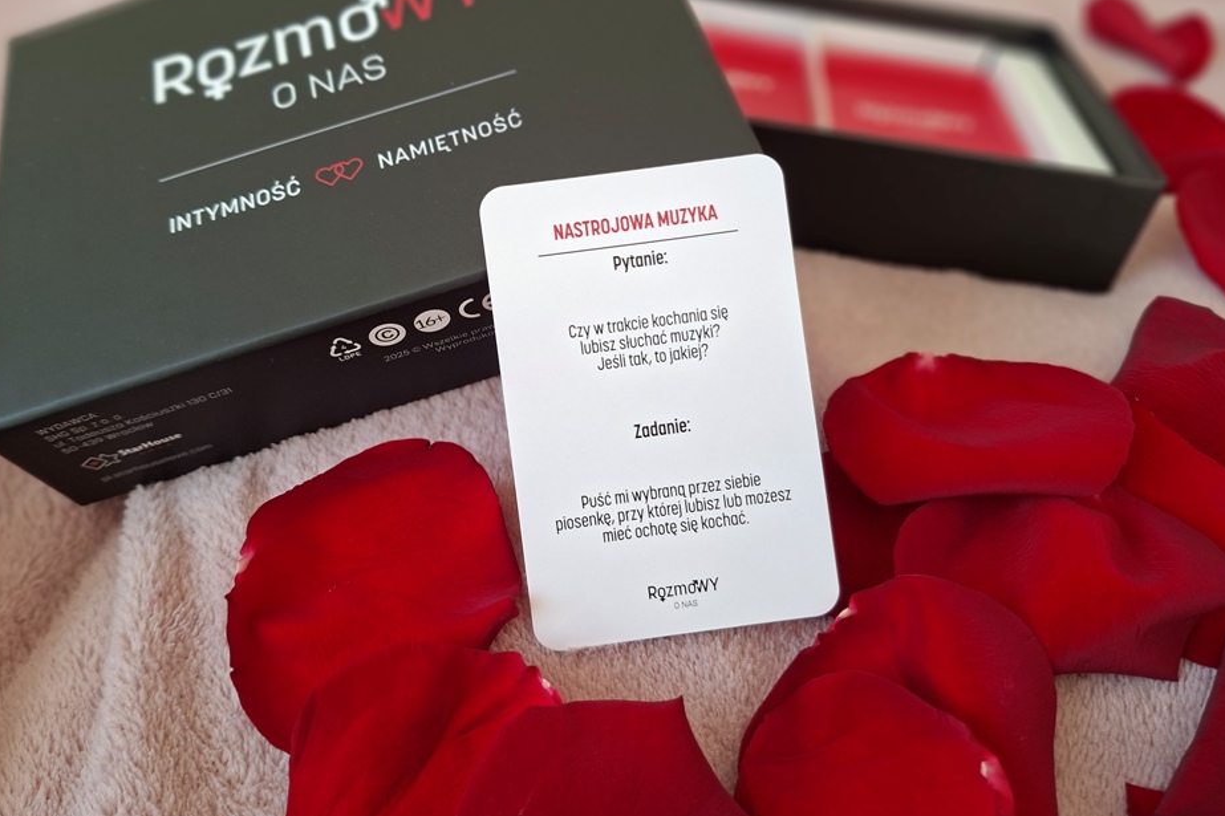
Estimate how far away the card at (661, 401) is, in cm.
17.6
